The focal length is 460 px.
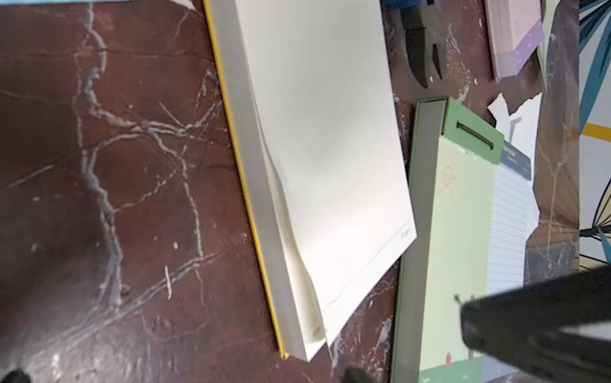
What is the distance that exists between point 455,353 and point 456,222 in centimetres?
6.6

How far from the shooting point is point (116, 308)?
0.119 meters

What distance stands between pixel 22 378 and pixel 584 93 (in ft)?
2.542

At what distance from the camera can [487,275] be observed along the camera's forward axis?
13.01 inches

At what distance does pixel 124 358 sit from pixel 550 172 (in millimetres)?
509

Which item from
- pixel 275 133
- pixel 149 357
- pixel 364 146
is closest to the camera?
pixel 149 357

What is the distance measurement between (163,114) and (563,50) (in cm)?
56.0

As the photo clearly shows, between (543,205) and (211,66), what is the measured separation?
0.450 meters

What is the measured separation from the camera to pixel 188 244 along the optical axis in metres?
0.139

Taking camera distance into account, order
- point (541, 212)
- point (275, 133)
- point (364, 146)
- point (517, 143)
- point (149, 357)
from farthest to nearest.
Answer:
point (541, 212), point (517, 143), point (364, 146), point (275, 133), point (149, 357)

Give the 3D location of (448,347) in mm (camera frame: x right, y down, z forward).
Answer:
(68, 73, 280)

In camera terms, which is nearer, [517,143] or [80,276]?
[80,276]

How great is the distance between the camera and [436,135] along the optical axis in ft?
0.843

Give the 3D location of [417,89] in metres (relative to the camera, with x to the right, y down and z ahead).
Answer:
(0.057, -0.054, 0.271)

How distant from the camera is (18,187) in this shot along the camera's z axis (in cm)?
9.3

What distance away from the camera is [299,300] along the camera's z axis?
17.0 centimetres

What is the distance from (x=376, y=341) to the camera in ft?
0.806

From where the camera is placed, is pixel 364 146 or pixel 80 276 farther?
pixel 364 146

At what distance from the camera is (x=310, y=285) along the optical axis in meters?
0.173

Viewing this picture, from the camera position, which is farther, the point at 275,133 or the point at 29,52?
the point at 275,133

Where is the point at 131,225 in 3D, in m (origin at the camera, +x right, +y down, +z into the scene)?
(-0.048, 0.009, 0.121)

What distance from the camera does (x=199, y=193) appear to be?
0.463 feet
